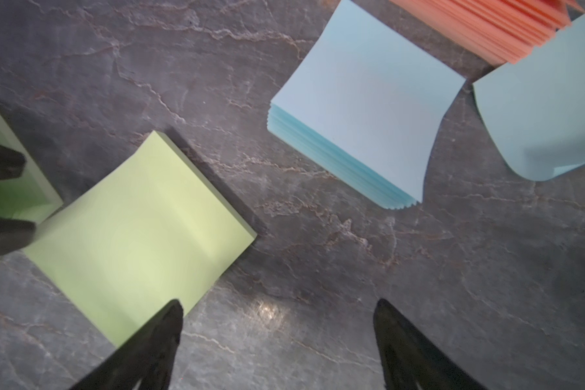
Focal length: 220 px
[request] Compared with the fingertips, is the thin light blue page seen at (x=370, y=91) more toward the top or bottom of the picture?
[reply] top
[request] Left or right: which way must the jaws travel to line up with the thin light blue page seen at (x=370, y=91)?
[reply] right
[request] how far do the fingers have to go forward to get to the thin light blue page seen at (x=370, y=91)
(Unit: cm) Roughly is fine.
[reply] 7
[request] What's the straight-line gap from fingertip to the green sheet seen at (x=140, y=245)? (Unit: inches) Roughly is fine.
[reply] 3
